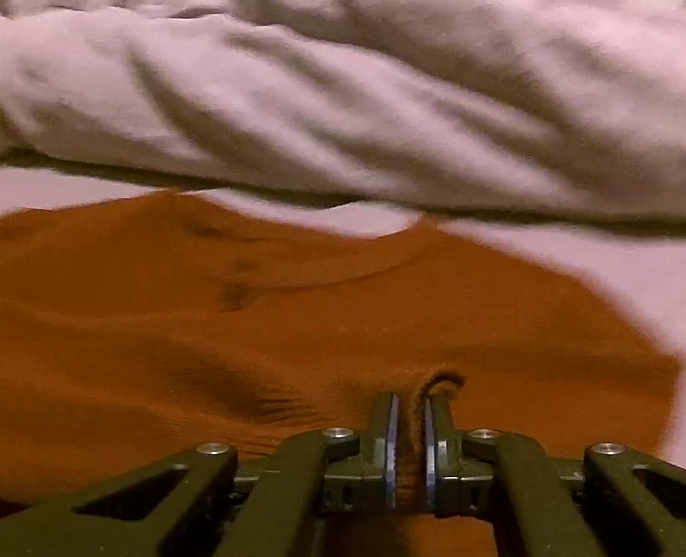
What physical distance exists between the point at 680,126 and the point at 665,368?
0.190 metres

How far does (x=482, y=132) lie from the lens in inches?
15.32

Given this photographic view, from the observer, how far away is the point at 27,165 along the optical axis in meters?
0.486

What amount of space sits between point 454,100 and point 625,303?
0.617 feet

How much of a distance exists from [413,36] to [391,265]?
195 mm

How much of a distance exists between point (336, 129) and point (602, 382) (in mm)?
253

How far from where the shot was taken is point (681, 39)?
0.362m

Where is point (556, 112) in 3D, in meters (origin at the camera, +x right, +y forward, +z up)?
(0.147, 0.364, 0.117)

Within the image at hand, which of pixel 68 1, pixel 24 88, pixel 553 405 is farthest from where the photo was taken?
pixel 68 1

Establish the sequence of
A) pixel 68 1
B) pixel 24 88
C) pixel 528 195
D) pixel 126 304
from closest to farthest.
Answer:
pixel 126 304 → pixel 528 195 → pixel 24 88 → pixel 68 1

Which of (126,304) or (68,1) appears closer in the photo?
(126,304)

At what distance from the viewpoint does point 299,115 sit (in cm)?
40.7

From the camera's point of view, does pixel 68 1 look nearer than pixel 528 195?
No

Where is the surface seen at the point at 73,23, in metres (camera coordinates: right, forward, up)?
(-0.270, 0.471, 0.245)

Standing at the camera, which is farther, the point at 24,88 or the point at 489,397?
the point at 24,88

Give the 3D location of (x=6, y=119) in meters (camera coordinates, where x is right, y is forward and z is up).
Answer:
(-0.331, 0.466, 0.150)

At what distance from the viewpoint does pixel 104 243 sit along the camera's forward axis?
337mm

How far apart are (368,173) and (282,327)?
164mm

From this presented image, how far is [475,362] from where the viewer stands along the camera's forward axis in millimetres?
262

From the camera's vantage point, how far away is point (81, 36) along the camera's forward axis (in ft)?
1.497

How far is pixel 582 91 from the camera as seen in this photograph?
1.171ft

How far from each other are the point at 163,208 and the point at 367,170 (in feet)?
0.479

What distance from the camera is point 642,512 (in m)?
0.064
